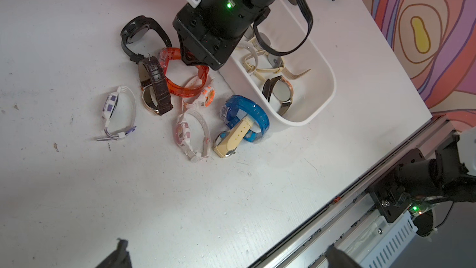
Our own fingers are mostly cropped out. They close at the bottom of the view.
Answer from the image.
Q1. how much sideways and how much vertical for the gripper to target the black watch @ x=135, y=28
A1. 12.1 centimeters to the left; 8.1 centimeters up.

Q2. With 9 centimeters more along my pointing direction, would I still be short of the blue watch @ x=236, y=103?
A2. Yes.

Q3. Say whether the blue watch @ x=236, y=103 is left of the gripper.
A3. No.

Q4. Measured only along the gripper's pointing direction, how far away from the fingertips is the black watch @ x=135, y=28?
A4. Roughly 26.0 centimeters.

